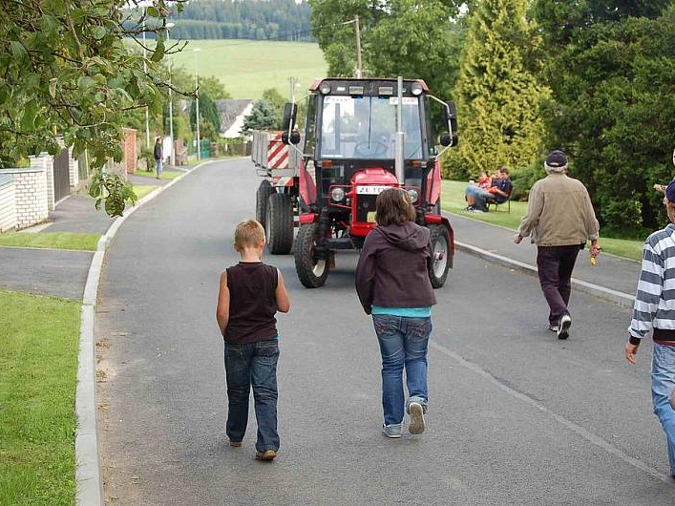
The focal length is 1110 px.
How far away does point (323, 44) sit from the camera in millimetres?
70821

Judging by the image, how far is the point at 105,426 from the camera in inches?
326

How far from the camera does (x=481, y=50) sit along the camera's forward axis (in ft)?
172

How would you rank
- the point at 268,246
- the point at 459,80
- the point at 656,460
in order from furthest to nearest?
the point at 459,80, the point at 268,246, the point at 656,460

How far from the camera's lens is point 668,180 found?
21890 millimetres

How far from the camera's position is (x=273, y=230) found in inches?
759

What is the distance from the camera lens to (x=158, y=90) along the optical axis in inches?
258

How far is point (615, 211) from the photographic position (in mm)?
24035

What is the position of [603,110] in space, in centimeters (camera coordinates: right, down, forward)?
(569, -305, 2368)

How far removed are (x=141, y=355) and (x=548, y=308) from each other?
5.34m

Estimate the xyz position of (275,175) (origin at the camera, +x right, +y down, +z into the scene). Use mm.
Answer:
(-1104, -1384, 19774)

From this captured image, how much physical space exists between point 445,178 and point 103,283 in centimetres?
4142

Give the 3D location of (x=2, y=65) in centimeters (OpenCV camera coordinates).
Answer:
(-204, -114, 678)

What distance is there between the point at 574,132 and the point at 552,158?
13702 mm

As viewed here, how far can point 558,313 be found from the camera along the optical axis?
38.4 feet

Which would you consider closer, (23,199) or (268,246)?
(268,246)

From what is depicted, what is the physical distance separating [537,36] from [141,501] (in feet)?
72.0

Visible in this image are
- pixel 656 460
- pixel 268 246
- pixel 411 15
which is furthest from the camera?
pixel 411 15

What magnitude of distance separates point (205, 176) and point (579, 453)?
173 ft

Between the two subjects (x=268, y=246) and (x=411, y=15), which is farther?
(x=411, y=15)

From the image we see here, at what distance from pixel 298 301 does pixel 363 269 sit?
662 cm

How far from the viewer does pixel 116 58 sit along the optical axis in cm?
678

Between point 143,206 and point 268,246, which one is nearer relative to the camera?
point 268,246
